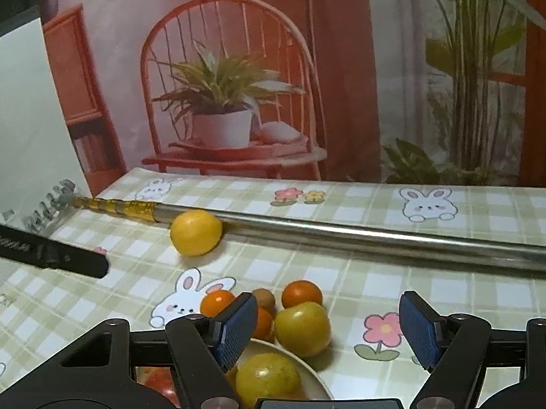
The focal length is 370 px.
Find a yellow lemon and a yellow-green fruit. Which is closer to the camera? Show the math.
Yellow lemon: at (197, 232), depth ~ 40.6 cm
Yellow-green fruit: at (268, 379), depth ~ 23.3 cm
Depths: 23.3 < 40.6
Answer: yellow-green fruit
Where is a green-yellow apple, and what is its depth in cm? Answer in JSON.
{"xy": [302, 329], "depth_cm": 27.8}
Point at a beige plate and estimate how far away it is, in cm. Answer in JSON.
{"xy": [314, 381], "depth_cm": 24.8}
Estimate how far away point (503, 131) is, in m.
0.624
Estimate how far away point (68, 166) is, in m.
1.151
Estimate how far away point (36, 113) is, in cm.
104.9
